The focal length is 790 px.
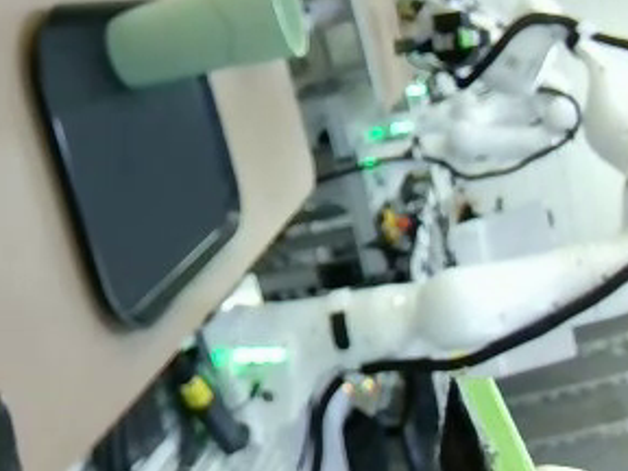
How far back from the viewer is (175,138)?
0.76 metres

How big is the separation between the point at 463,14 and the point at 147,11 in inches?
27.23

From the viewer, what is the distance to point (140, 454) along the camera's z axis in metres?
0.86

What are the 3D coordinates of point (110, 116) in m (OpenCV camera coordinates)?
(-0.167, -0.097, 0.636)

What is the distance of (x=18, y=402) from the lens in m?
0.47

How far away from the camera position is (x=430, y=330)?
106.5cm

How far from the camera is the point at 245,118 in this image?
993mm

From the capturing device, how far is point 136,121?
0.68 metres

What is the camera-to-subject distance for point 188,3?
2.071 feet

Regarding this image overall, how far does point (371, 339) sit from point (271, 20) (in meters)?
0.61

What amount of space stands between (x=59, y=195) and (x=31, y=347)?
120mm

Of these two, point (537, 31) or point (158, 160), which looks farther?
point (537, 31)

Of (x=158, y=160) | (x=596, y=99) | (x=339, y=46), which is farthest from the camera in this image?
(x=339, y=46)

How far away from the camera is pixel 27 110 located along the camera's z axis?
0.53 meters

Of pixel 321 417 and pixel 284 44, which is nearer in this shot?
pixel 284 44

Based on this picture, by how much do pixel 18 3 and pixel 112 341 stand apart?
0.26 m

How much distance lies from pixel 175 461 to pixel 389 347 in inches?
13.51

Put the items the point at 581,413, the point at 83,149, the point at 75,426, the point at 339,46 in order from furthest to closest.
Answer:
the point at 581,413
the point at 339,46
the point at 83,149
the point at 75,426

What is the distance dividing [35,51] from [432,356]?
74.2 cm

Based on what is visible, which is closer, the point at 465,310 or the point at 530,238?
the point at 465,310

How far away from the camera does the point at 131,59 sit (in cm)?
65.5

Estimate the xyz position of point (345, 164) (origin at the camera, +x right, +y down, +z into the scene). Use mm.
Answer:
(103, -222, 2531)

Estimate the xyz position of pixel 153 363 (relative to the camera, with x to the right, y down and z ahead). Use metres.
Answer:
(-0.130, 0.107, 0.648)
